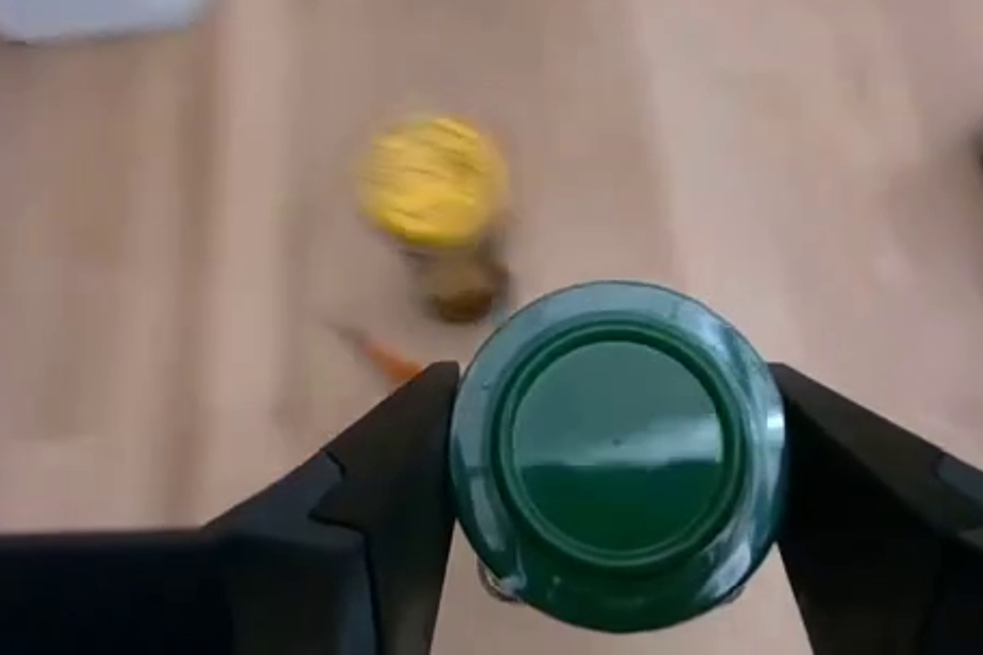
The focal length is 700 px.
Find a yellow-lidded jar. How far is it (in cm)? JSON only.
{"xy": [436, 179], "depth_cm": 24.2}
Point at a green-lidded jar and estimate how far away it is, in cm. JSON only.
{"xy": [617, 414], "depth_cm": 8.3}
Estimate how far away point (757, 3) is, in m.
0.394
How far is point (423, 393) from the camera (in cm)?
9.0
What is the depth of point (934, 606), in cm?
6.1
